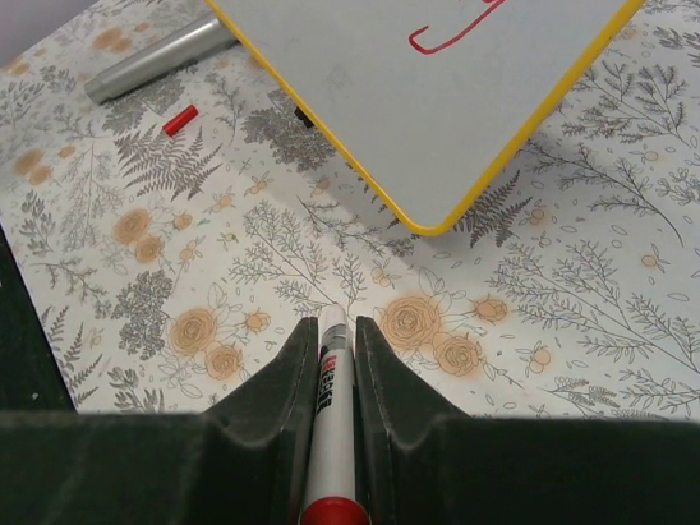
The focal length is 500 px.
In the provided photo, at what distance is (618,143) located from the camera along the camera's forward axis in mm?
381

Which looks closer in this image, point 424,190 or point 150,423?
point 150,423

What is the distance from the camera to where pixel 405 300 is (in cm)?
36.1

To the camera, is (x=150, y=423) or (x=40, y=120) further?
(x=40, y=120)

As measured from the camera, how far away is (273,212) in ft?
1.434

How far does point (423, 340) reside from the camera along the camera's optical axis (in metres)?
0.342

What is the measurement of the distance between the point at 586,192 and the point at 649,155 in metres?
0.055

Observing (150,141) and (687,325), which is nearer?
(687,325)

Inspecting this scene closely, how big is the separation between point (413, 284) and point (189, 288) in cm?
18.8

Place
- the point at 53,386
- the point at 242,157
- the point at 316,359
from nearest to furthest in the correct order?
the point at 316,359 < the point at 53,386 < the point at 242,157

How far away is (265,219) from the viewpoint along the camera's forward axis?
0.436 metres

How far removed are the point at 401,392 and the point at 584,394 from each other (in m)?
0.250

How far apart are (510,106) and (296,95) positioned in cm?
16.1

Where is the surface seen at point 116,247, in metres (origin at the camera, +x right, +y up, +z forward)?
(-0.219, 0.014, 0.468)

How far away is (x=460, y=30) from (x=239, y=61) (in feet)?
1.223

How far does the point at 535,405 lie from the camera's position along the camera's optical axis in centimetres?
30.3

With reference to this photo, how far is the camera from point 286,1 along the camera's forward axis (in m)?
0.333

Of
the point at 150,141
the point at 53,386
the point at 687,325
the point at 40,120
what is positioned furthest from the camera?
the point at 40,120

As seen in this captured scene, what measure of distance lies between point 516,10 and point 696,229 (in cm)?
20.2

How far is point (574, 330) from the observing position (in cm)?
31.9

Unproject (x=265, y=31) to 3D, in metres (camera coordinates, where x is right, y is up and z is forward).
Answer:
(-0.060, 0.164, 0.355)

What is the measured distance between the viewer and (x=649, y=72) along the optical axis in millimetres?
407

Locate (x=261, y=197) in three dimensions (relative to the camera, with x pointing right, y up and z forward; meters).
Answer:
(-0.080, 0.058, 0.450)
